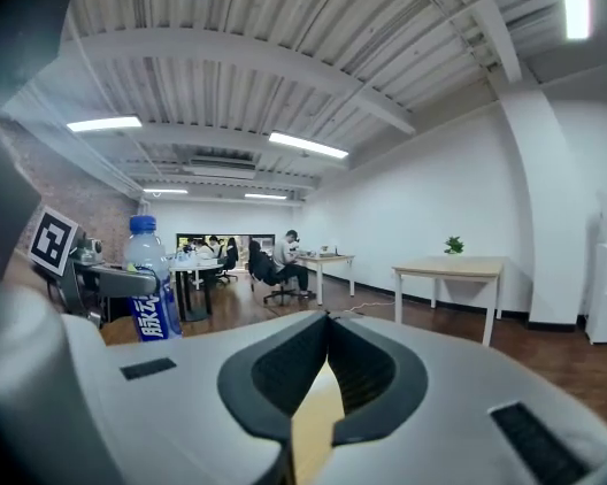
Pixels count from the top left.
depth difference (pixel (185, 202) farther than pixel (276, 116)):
2.36 m
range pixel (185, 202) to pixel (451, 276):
5.86 m
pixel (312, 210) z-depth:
5.03 m
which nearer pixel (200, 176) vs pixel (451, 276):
Pixel (451, 276)
